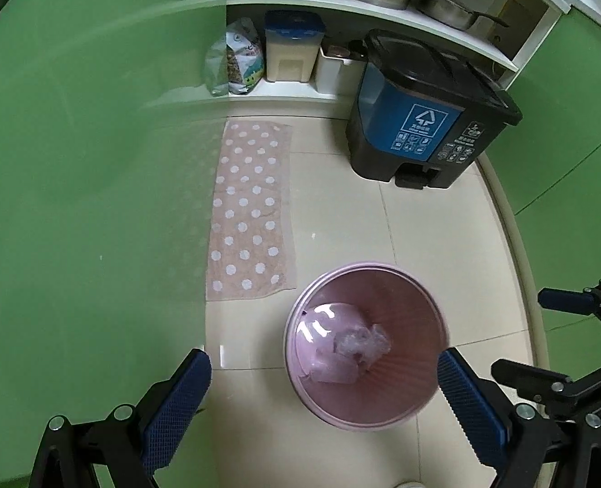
Query: Can you tell how far the spot at pixel column 504, row 85 is from the camera? A rough figure will do.
Result: 681 millimeters
Query: Is the spot at pixel column 518, row 217 out past 500 millimeters from the camera? Yes or no?
Result: yes
Query: Find the distance between the spot at pixel column 377, row 280 and the spot at pixel column 318, row 62. A rough figure will do.
Result: 727 millimeters
